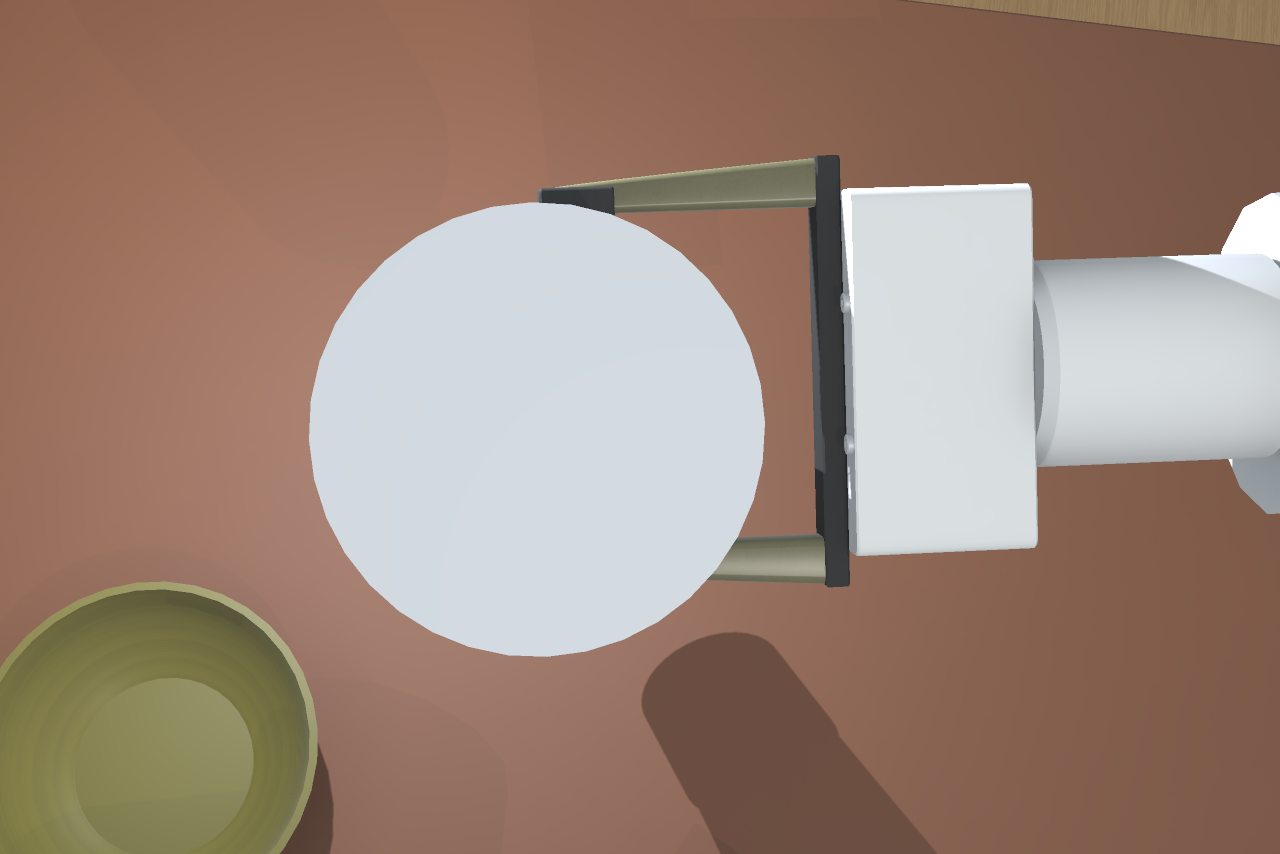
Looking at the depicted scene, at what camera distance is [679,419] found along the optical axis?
1.089 feet

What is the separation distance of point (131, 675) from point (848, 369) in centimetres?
38.0

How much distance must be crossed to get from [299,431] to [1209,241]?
0.38m

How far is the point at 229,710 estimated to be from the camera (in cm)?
74.6

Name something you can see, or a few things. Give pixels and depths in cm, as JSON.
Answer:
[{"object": "bottle", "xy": [536, 429], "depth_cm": 33.0}]

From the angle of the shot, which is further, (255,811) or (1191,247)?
(1191,247)

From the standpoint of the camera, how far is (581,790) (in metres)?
0.74

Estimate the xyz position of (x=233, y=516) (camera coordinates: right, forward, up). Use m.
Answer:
(-0.159, 0.775, -0.035)

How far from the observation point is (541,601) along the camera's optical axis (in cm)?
33.2

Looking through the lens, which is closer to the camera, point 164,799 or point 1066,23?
point 164,799

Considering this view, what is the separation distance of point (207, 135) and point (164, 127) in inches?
0.74

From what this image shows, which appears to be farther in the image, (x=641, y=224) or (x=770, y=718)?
(x=641, y=224)

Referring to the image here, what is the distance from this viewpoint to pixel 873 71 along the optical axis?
2.736ft

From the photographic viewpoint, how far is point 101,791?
29.02 inches

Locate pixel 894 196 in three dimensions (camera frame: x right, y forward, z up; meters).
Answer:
(0.060, 0.469, 0.055)

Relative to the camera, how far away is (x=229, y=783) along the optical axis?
0.74 metres

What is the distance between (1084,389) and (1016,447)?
0.02 meters

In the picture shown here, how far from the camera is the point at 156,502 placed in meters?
0.78
